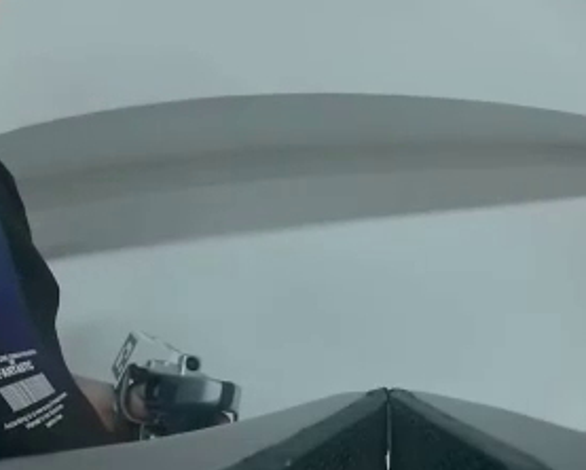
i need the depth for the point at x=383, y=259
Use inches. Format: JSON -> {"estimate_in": 23.9}
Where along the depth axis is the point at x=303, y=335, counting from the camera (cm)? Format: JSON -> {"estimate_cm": 55.0}
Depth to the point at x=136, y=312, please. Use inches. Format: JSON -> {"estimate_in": 21.0}
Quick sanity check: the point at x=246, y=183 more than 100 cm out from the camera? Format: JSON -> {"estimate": false}
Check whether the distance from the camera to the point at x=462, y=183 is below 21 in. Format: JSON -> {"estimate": false}
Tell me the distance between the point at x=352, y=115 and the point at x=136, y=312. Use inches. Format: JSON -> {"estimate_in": 20.5}
